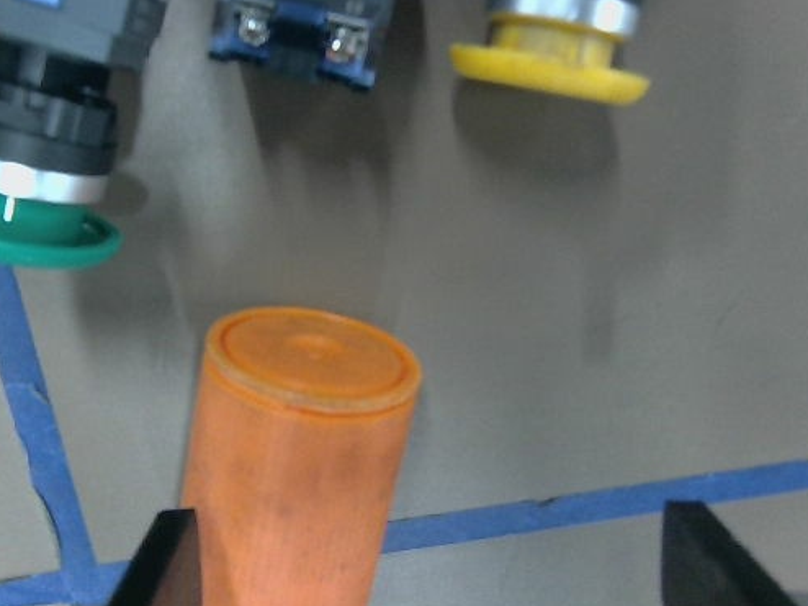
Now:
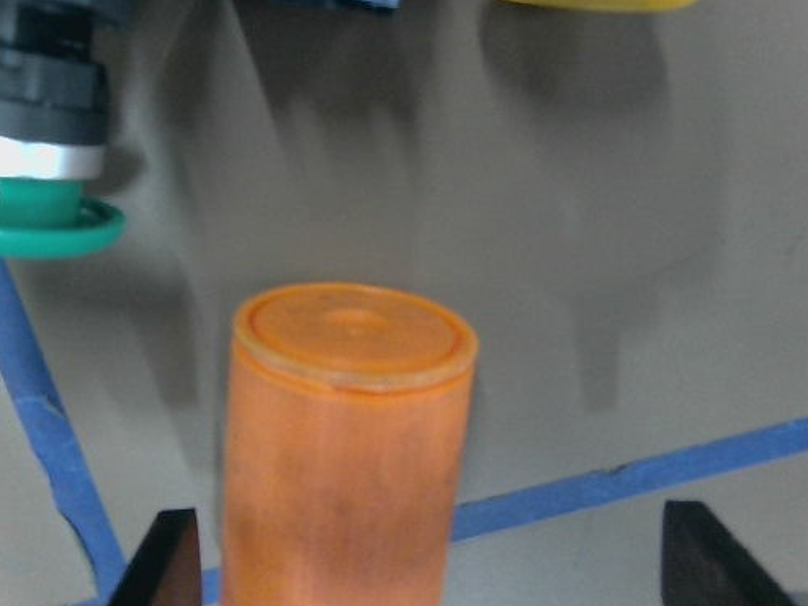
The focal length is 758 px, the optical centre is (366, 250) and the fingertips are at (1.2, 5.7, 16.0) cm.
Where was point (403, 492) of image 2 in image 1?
[339, 503]
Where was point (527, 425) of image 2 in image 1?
[466, 453]
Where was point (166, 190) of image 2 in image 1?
[160, 216]
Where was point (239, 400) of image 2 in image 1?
[203, 408]
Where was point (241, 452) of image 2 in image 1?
[200, 454]
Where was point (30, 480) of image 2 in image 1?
[11, 458]
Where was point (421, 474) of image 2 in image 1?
[357, 488]
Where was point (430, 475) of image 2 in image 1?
[366, 490]
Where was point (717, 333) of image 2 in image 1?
[647, 387]
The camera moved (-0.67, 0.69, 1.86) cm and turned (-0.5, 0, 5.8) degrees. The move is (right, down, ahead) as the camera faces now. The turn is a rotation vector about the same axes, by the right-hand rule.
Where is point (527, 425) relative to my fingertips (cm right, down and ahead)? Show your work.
Same point in image 1: (466, 453)
Lens distortion: small
With the camera's turn undone = (466, 453) rotated by (0.5, 0, -5.8) degrees = (485, 435)
Shift in x = 485 − 527 = -42 px
Pixels from centre = 485 − 366 = 119 px
Depth = (focal length × move right − pixels from centre × move ahead) ÷ shift = (758 × (-0.67) − 119 × 1.86) ÷ (-42) = (-507.86 − 221.34) ÷ (-42) = -729.2 ÷ (-42) = 17.4 cm
Right of the camera = (x − centre x) × depth ÷ focal length = (527 − 366) × 17.4 ÷ 758 = 3.7 cm
Down from the camera = (y − centre y) × depth ÷ focal length = (425 − 250) × 17.4 ÷ 758 = 4.0 cm
From the fingertips = (right, down, depth) − fingertips = (3.7, 4.0, 17.4) − (1.2, 5.7, 16.0) = (2.5, -1.7, 1.4) cm
Between the fingers? no
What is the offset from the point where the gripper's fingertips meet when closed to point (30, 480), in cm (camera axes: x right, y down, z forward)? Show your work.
Same point in image 1: (11, 458)
Lens distortion: small
With the camera's turn undone = (11, 458) rotated by (0.5, 0, -5.8) degrees = (34, 486)
Shift in y = 486 − 480 = 6 px, too small to triangulate
Estimated depth ≈ 17.2 cm
Right of the camera = (x − centre x) × depth ÷ focal length = (30 − 366) × 17.2 ÷ 758 = -7.6 cm
Down from the camera = (y − centre y) × depth ÷ focal length = (480 − 250) × 17.2 ÷ 758 = 5.2 cm
From the fingertips = (right, down, depth) − fingertips = (-7.6, 5.2, 17.2) − (1.2, 5.7, 16.0) = (-8.8, -0.5, 1.2) cm
Between the fingers? no
